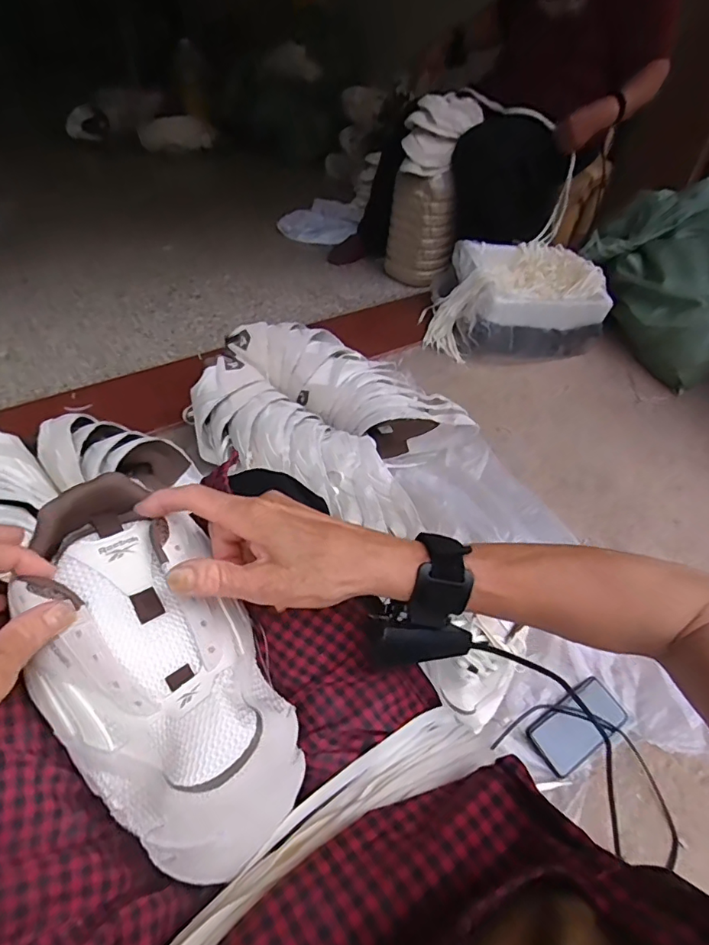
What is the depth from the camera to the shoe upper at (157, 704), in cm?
32.5
